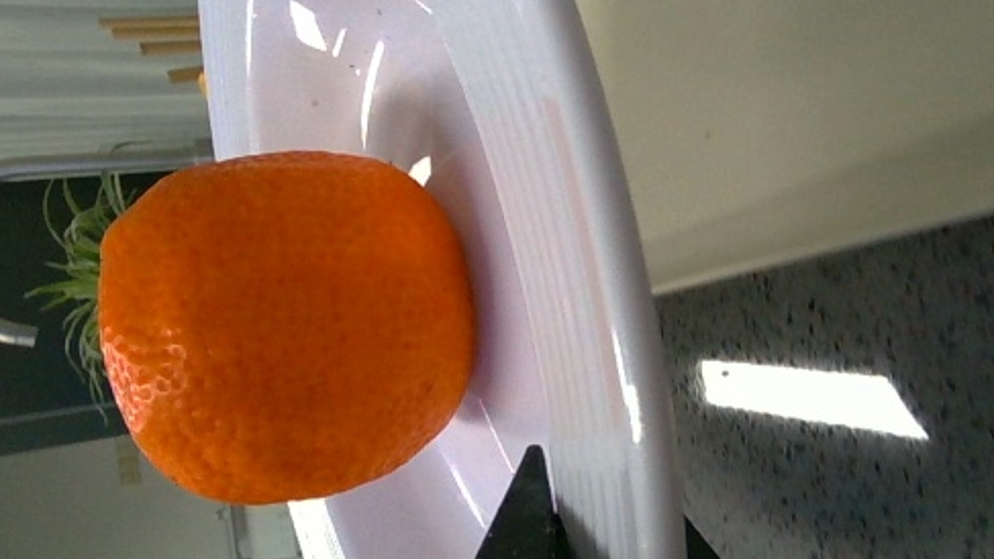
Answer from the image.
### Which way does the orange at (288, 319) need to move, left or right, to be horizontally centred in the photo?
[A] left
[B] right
[B]

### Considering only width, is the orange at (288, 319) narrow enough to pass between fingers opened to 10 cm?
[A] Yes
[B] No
[A]

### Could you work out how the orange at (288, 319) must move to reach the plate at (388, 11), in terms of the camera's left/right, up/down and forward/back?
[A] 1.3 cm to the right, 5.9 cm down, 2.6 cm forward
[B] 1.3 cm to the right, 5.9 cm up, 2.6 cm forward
[B]

